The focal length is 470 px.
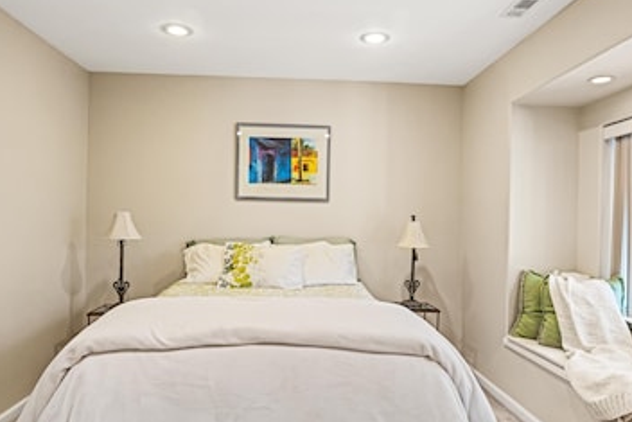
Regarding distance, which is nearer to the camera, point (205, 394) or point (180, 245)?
point (205, 394)

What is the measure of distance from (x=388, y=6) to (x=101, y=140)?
8.31ft

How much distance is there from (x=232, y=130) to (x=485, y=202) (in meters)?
2.07

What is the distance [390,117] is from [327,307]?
2287 millimetres

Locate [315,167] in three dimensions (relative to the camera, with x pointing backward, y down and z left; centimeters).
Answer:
(-393, -35, 0)

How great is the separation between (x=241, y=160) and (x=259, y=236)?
0.64m

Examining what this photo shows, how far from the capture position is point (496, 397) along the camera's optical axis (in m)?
3.22

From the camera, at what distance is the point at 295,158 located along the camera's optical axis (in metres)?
3.91

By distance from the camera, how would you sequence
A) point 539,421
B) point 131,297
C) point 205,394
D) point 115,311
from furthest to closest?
point 131,297
point 539,421
point 115,311
point 205,394

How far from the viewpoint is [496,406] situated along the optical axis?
3137 mm

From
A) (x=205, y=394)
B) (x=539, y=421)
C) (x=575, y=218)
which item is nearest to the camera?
(x=205, y=394)

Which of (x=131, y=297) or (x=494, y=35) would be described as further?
(x=131, y=297)

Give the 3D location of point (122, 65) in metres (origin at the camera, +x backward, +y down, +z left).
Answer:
(-3.68, -1.11, 1.48)

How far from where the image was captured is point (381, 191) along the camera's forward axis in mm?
3976

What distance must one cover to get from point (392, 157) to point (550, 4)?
1724 mm

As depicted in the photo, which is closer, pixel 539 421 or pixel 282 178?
pixel 539 421

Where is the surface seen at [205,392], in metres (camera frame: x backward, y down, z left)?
(-1.75, 0.67, 0.41)

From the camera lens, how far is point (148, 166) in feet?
12.7

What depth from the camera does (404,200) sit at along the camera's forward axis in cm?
398

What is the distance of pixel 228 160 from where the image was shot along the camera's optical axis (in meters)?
3.91

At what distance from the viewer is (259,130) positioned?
12.8 ft

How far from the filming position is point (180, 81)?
389 cm

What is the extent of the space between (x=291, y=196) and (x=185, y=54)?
1.34 m
